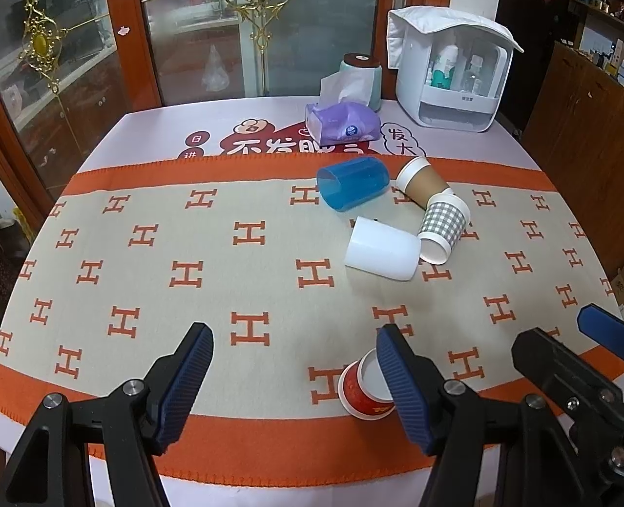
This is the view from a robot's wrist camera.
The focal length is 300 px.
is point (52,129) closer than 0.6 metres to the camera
no

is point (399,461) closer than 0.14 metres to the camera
no

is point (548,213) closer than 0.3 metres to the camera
no

